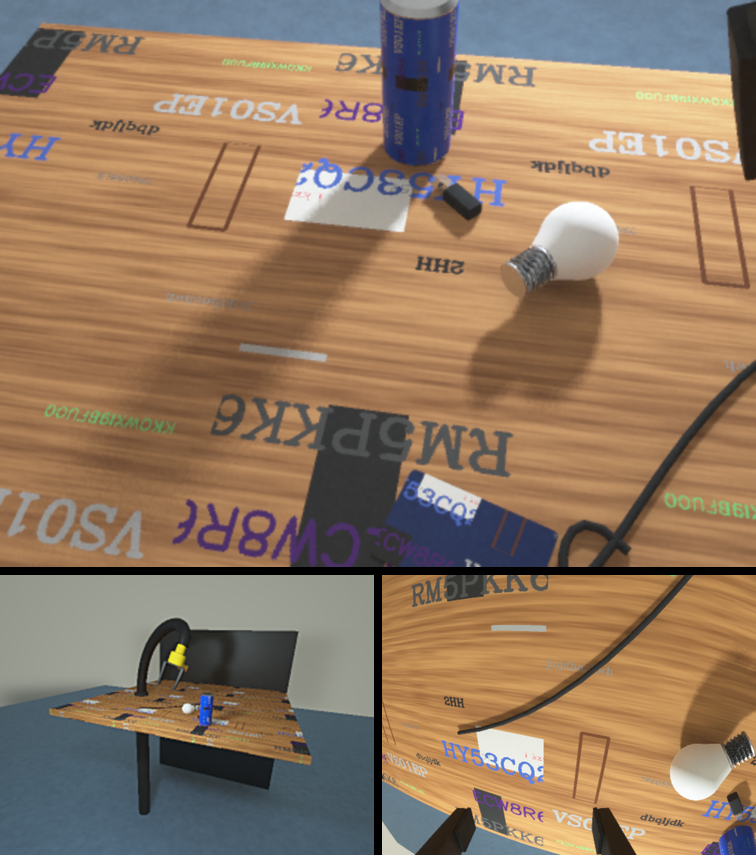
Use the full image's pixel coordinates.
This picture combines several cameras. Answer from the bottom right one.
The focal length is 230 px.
[INFO] the plug at (736, 806) vertical alignment error from the tool axis, hand camera: down by 0.05 meters
[INFO] the bulb at (707, 765) distance (gripper tips): 0.14 meters
[INFO] left/right shift for the plug at (736, 806): right by 0.22 meters
